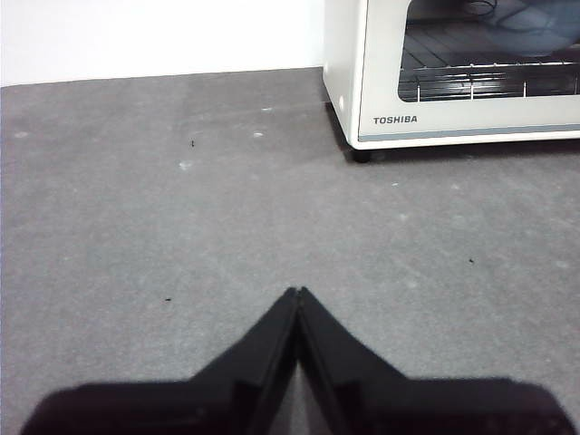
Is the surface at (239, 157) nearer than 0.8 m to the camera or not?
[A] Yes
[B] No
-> [A]
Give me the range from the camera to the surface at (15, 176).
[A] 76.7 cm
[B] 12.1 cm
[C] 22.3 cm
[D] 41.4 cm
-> [D]
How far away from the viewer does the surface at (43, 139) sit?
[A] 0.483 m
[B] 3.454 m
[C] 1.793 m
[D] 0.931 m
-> [A]
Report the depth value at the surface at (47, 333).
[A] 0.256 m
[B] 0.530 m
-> [A]
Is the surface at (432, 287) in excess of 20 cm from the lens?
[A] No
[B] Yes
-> [B]
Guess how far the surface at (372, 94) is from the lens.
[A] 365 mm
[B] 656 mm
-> [A]
